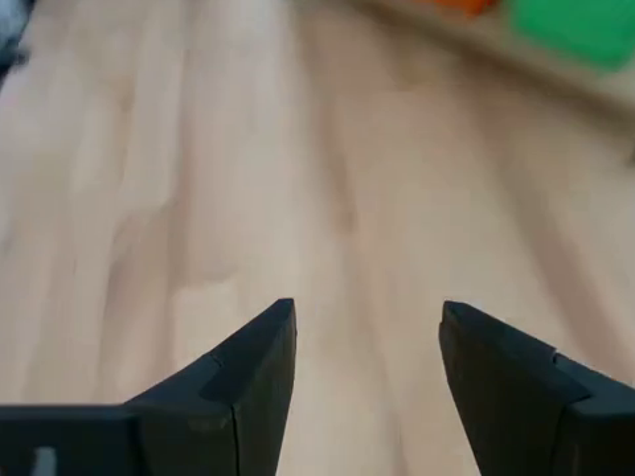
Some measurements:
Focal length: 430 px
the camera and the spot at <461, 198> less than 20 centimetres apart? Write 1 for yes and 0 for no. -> 0
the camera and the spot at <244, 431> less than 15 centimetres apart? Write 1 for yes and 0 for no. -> 1
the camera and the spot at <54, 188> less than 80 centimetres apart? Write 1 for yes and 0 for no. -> 1
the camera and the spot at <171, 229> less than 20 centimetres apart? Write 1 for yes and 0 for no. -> 0
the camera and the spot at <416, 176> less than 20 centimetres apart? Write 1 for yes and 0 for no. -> 0
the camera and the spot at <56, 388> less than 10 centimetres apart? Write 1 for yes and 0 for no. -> 0
